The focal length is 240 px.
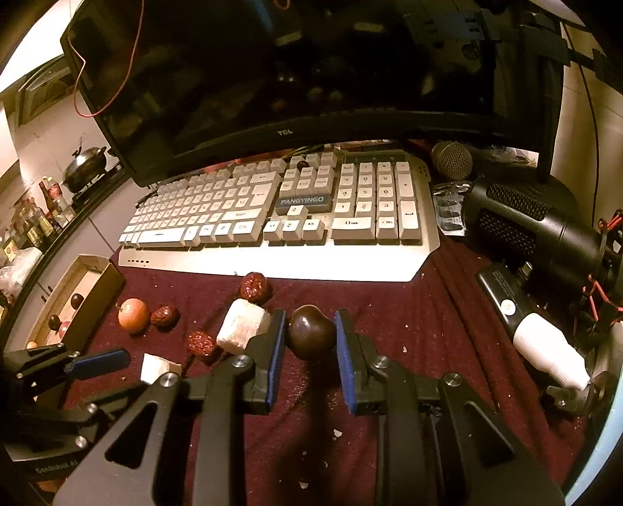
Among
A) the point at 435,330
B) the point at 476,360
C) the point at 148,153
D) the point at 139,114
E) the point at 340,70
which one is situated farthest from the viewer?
the point at 148,153

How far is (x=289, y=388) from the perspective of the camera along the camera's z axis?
0.12 meters

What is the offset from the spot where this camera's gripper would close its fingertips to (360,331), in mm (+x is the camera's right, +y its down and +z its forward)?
(31, 10, 11)

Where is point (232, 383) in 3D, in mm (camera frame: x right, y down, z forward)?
(-24, 39, 64)

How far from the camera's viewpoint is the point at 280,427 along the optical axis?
10.8 centimetres

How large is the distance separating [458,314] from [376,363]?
86 mm

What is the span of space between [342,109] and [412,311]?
0.686 ft

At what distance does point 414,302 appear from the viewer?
14.4 cm

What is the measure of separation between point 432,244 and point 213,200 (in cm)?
23.1

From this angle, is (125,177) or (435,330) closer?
(435,330)

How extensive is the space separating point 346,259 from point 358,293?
1.23 inches

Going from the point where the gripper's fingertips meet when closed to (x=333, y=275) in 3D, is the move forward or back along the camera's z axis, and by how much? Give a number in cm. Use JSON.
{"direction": "forward", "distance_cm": 4.8}

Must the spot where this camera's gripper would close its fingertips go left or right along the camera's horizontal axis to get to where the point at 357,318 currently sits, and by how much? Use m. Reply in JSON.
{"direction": "right", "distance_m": 0.030}

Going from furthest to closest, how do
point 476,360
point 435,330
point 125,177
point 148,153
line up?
point 125,177
point 148,153
point 435,330
point 476,360

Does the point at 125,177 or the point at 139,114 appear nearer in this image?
the point at 139,114

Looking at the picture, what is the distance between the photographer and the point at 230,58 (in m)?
0.18

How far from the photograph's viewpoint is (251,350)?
0.09 meters

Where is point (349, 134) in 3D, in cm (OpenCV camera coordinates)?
(4.5, -13.7, 24.1)

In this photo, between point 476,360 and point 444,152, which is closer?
point 476,360

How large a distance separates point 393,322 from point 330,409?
0.07 metres

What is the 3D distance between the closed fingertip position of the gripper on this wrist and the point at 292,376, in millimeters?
36

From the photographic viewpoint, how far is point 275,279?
0.19m

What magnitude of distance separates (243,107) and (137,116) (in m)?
0.19

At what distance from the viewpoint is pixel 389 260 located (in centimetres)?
17.0

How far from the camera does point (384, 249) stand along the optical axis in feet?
0.58

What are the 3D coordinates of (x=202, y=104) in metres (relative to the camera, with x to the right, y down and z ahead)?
(-0.134, -0.192, 0.237)

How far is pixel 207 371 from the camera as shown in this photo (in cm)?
14.1
